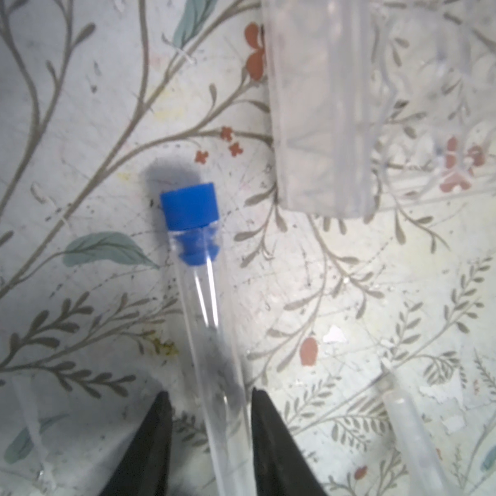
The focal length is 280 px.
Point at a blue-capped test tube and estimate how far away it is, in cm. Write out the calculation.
Location: (217, 342)
Opposite edges: (190, 346), (234, 338)
Size in pixels = √((234 - 190)² + (346 - 338)²) = 45 px
Physical size ≈ 1.5 cm
Depth = focal length × physical size / size in pixels = 280 × 1.5 / 45 = 9.3 cm
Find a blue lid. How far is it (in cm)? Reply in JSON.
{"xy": [198, 215], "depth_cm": 7.8}
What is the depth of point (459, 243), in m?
0.10
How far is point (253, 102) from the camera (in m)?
0.08
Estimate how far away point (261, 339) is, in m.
0.10
